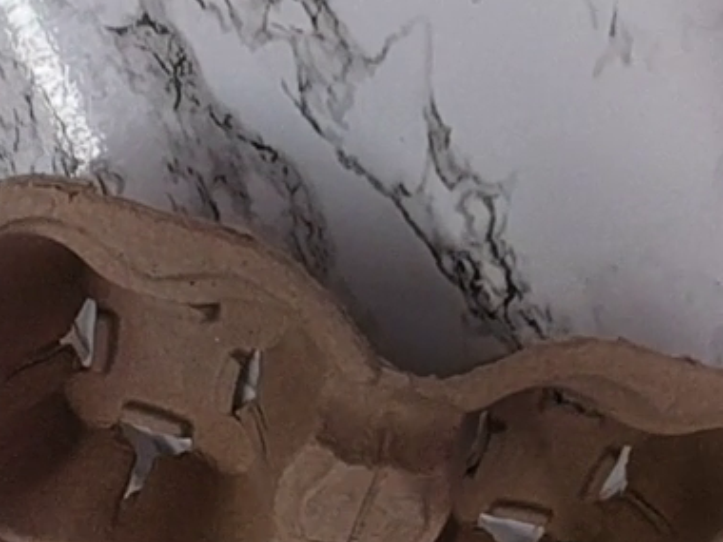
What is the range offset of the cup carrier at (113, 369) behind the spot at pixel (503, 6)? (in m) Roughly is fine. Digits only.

0.03

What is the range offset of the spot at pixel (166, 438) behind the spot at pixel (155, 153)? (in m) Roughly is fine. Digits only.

0.02

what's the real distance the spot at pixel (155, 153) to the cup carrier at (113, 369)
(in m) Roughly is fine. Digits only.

0.06

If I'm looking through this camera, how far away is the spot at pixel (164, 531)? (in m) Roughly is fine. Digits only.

0.15

